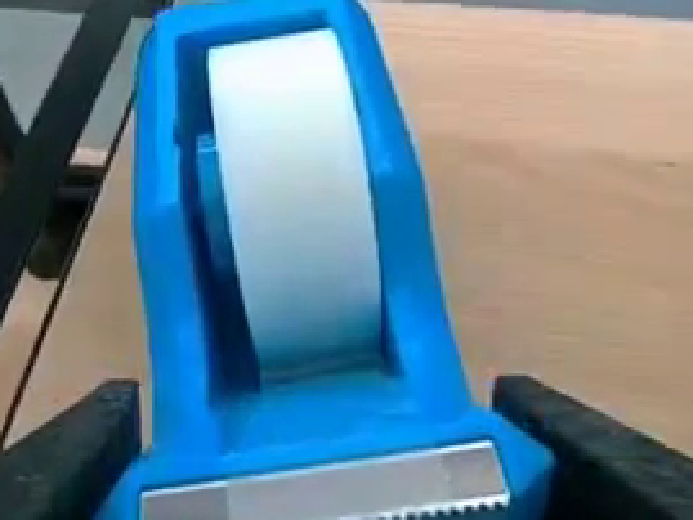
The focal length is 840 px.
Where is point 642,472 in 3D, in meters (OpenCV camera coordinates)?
(0.027, 0.020, 0.079)

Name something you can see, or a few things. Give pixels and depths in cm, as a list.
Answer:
- blue tape dispenser (307, 348): 9.0 cm

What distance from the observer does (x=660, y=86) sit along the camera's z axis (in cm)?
20.9

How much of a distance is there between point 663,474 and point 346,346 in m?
0.033

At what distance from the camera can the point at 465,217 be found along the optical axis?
0.619ft

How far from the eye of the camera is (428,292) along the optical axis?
0.088 meters

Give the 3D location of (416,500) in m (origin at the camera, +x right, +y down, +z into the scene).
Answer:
(0.006, 0.021, 0.073)

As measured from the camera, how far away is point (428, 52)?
0.718 feet

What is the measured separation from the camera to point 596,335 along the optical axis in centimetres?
17.2

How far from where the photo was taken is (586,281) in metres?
0.179

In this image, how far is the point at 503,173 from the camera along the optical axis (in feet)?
0.642

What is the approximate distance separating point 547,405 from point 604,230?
97 millimetres

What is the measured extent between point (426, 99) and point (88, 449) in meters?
0.151

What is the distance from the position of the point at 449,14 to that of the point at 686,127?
6.7 cm

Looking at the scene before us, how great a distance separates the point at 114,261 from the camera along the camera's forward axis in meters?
0.184
